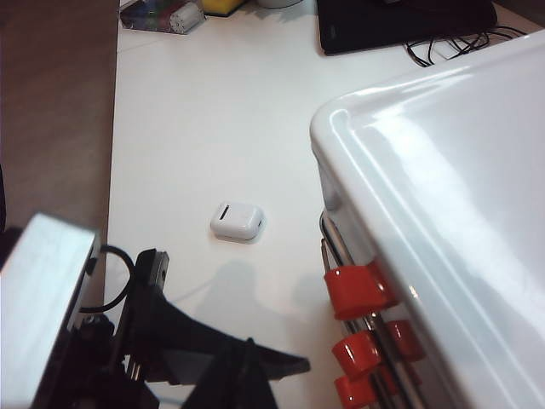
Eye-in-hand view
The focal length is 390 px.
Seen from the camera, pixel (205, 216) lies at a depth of 47.3 centimeters.
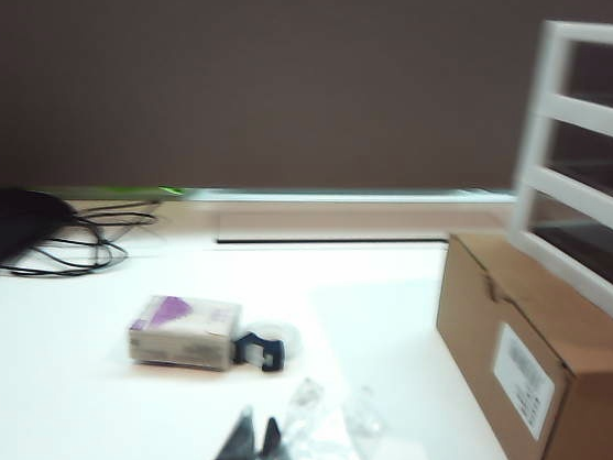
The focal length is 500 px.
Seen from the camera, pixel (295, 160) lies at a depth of 68.2 centimeters.
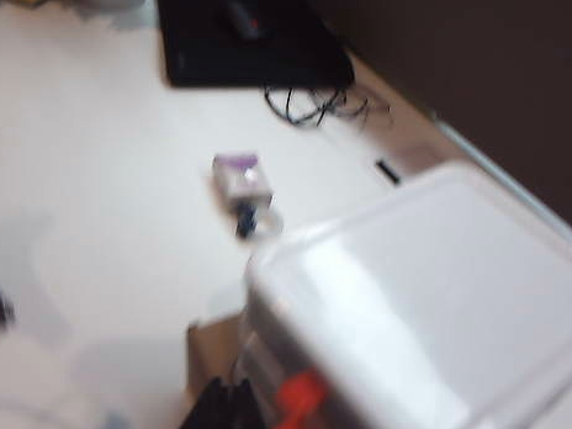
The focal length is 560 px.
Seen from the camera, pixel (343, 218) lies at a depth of 29.8 centimeters.
